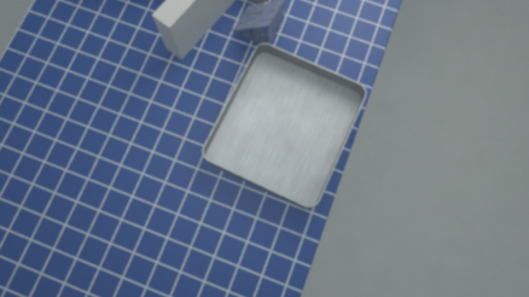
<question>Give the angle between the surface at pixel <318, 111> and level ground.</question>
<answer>0 deg</answer>
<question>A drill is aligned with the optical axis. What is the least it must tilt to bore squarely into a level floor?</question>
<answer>15 deg</answer>
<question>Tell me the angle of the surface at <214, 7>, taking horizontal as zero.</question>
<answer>90 deg</answer>
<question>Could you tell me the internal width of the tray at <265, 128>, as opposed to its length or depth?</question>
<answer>16.7 centimeters</answer>
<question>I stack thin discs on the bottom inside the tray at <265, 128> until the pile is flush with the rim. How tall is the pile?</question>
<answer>2.5 centimeters</answer>
